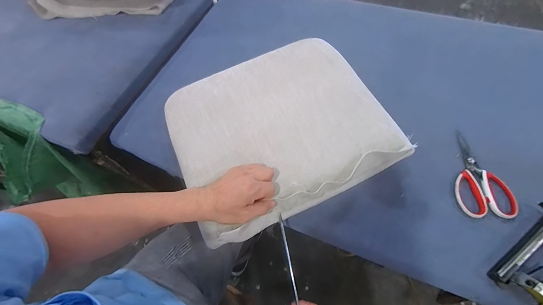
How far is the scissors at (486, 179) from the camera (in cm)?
48.5
